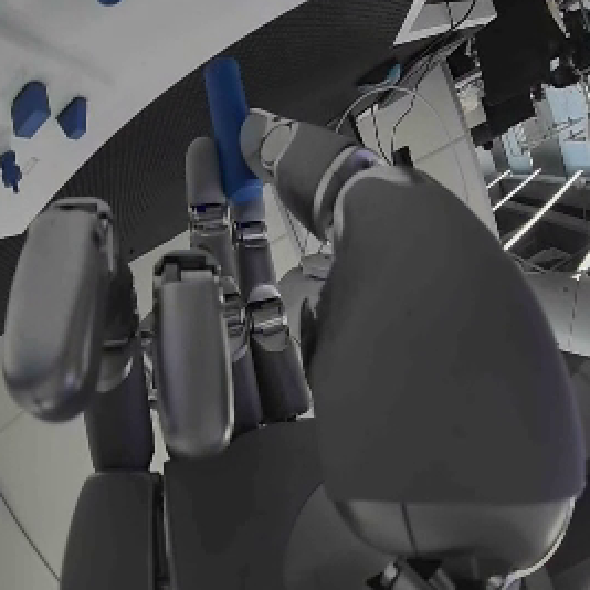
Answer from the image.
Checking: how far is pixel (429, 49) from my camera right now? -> Approximately 18.8 inches.
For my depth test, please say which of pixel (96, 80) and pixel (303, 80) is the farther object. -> Pixel (303, 80) is the farther one.
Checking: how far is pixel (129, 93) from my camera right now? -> About 7.3 inches from the camera.
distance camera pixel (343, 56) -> Approximately 14.0 inches.
